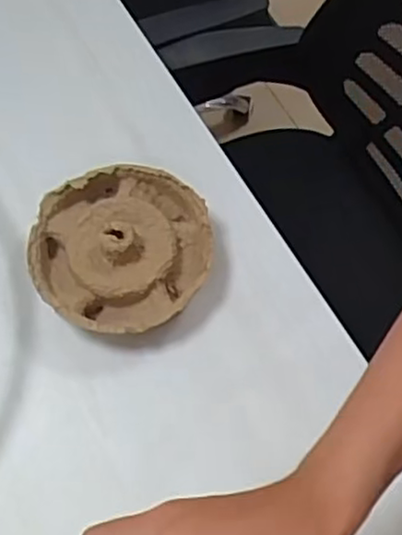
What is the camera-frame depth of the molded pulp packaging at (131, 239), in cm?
61.6
